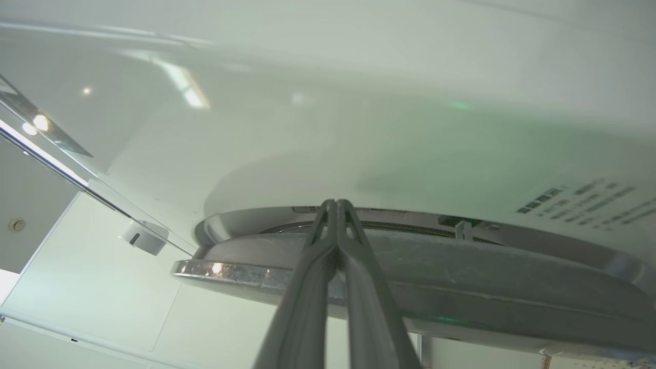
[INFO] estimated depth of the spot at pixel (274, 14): 8.3 cm
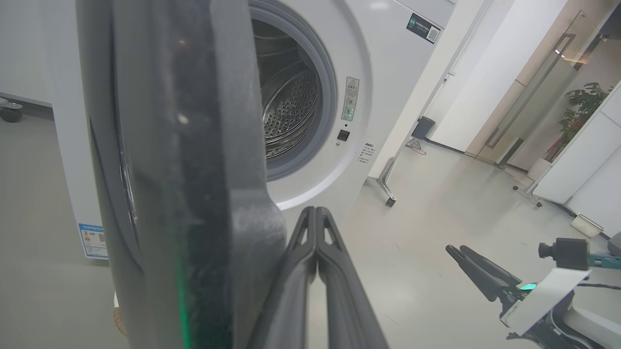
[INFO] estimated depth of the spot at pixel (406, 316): 74.5 cm
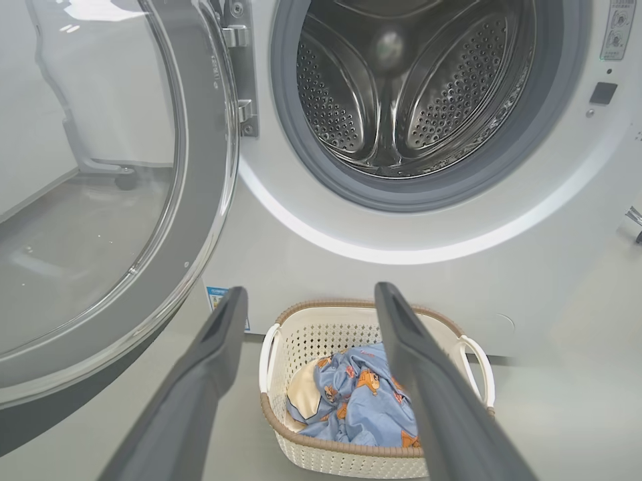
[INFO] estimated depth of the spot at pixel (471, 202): 44.2 cm
